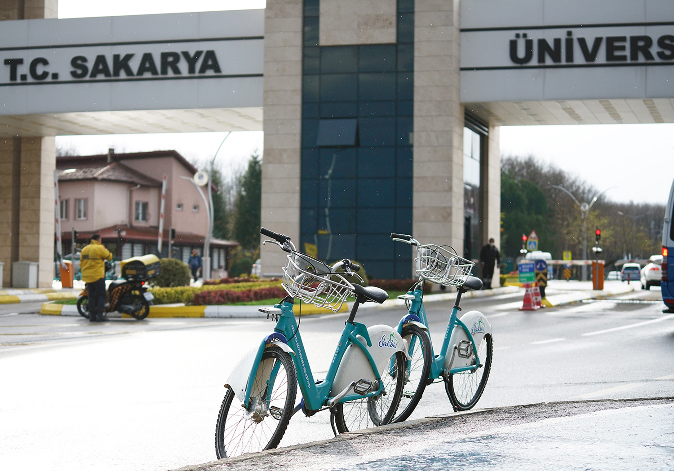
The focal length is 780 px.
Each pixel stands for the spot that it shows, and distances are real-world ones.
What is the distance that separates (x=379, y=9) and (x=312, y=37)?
93.4 inches

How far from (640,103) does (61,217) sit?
47.1m

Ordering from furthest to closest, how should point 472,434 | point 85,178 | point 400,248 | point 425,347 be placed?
point 85,178
point 400,248
point 425,347
point 472,434

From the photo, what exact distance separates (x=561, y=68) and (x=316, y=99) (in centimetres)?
784

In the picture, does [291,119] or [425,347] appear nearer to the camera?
[425,347]

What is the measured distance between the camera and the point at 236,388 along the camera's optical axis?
461cm

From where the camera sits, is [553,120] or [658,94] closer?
[658,94]

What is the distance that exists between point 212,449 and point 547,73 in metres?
21.5

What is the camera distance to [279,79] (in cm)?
2559

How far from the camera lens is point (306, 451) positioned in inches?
175

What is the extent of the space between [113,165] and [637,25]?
151 feet

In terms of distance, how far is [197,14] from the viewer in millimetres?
26172

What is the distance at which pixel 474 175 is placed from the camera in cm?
2855

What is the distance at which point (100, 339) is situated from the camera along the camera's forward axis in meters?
12.5

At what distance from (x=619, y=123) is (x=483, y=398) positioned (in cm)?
2377

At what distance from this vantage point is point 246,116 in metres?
28.1

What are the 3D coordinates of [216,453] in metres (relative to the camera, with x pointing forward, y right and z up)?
(4.68, -0.73, -1.31)

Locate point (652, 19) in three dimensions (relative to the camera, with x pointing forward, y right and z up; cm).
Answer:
(2369, 960, 659)

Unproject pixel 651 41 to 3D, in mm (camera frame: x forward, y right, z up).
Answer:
(23625, 9545, 5895)

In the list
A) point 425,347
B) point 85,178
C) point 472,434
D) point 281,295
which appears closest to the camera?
point 472,434

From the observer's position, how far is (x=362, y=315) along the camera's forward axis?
16.9 m

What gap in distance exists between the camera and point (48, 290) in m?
26.3
